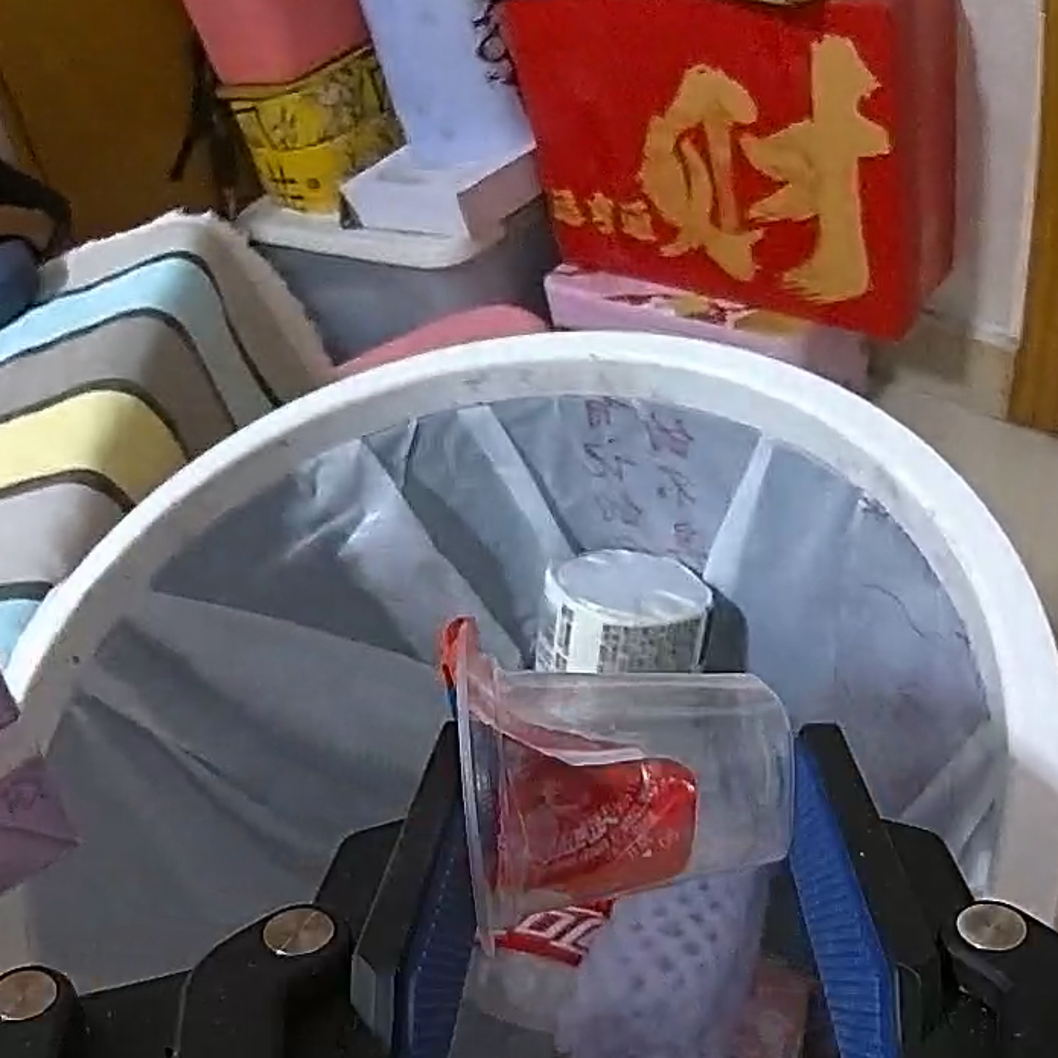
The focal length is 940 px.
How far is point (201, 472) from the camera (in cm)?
23.9
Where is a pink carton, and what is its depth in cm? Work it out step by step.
Location: (579, 297)
Edges: (546, 292), (868, 360)
Apparent size = √((868 - 546)² + (360 - 292)²) = 329 px
True size ≈ 33.8 cm
Depth = focal length · true size / apparent size = 940 · 33.8 / 329 = 96.6 cm
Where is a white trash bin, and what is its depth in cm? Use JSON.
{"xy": [233, 682], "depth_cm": 25.2}
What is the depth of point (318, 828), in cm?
26.6
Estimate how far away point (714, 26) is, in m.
0.673
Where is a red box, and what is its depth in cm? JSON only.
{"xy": [748, 154], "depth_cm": 74.7}
